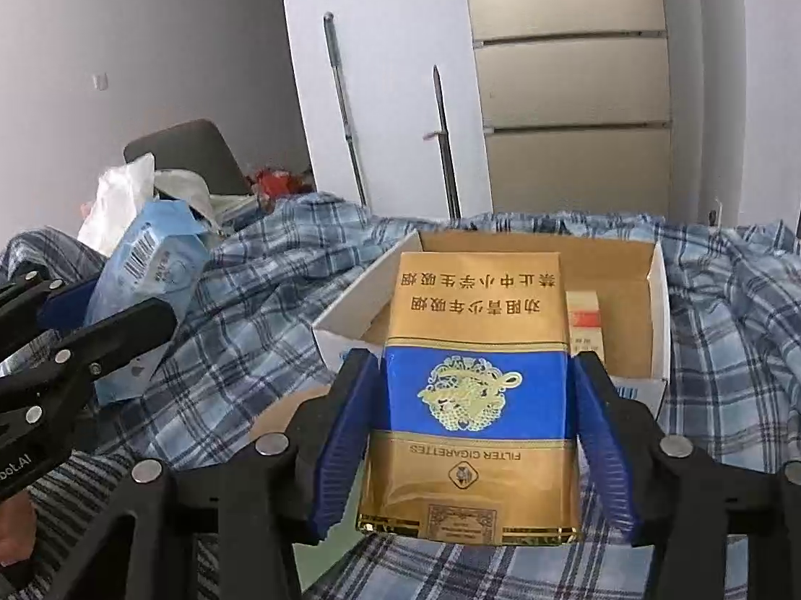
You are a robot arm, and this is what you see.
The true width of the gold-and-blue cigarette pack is 0.048 m.
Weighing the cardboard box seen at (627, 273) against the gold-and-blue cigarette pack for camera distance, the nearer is the gold-and-blue cigarette pack.
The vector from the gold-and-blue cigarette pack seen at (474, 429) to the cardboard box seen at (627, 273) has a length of 0.321 m.
